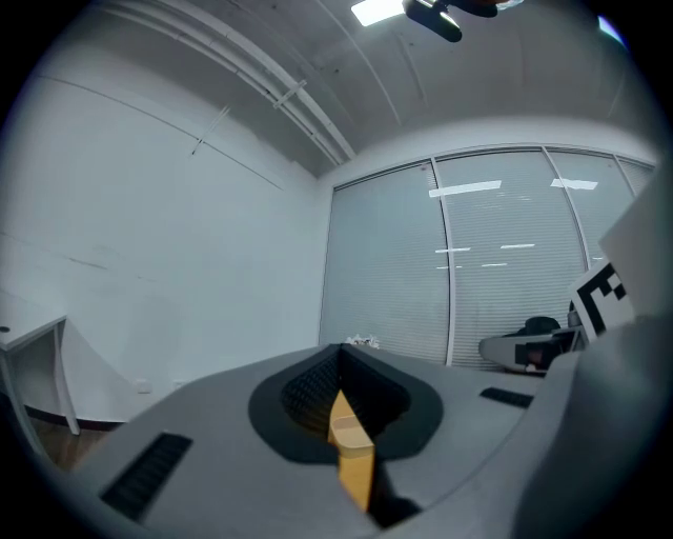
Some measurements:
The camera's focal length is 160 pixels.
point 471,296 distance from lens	83 cm
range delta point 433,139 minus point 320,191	-63 cm
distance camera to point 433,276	99 cm
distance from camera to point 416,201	115 cm
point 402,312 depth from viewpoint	105 cm
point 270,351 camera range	110 cm
